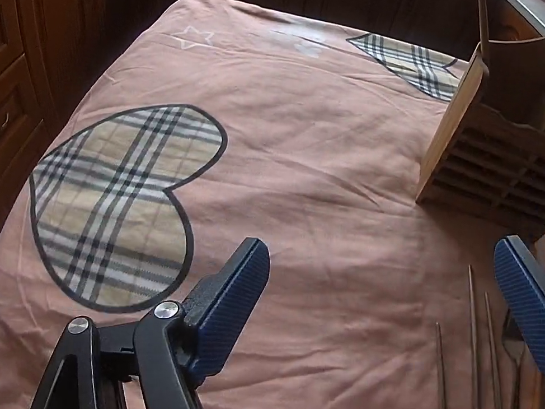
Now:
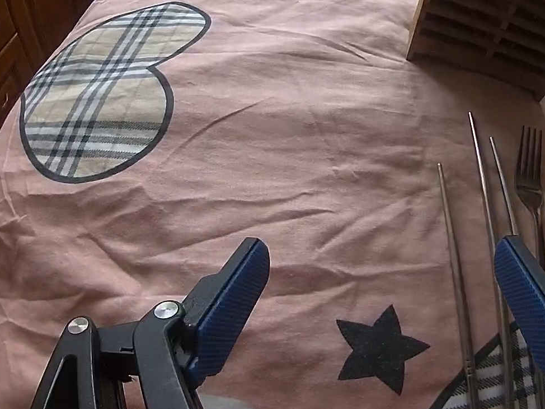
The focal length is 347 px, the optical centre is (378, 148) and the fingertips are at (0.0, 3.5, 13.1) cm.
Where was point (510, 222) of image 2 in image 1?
[493, 371]
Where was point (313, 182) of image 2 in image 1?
[326, 339]
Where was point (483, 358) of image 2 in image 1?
out of view
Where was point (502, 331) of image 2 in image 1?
out of view
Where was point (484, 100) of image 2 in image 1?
[484, 250]
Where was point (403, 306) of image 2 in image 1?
out of view
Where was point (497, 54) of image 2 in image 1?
[501, 206]
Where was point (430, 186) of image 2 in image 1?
[427, 341]
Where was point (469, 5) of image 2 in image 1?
[483, 165]
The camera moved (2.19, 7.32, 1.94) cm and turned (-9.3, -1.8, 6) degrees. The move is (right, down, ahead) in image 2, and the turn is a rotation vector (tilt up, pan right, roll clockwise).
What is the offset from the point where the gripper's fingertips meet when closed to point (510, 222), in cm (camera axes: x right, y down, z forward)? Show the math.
Same point in image 1: (493, 371)
Lens distortion: too large to triangulate
Depth ≈ 20.9 cm
Right of the camera ≈ 8.5 cm
Down from the camera ≈ 4.8 cm
Offset = (right, down, depth) - fingertips = (8.5, 4.8, 20.9) - (0.0, 3.5, 13.1) = (8.5, 1.3, 7.8) cm
Would closing now pinch that exact spot? no
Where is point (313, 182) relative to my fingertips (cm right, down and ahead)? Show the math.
Same point in image 1: (326, 339)
Lens distortion: too large to triangulate
Depth ≈ 19.6 cm
Right of the camera = (x - centre x) * depth / focal length = (313 - 378) * 19.6 / 347 = -3.7 cm
Down from the camera = (y - centre y) * depth / focal length = (182 - 148) * 19.6 / 347 = 1.9 cm
Offset = (right, down, depth) - fingertips = (-3.7, 1.9, 19.6) - (0.0, 3.5, 13.1) = (-3.7, -1.6, 6.5) cm
Would closing now pinch that exact spot? no
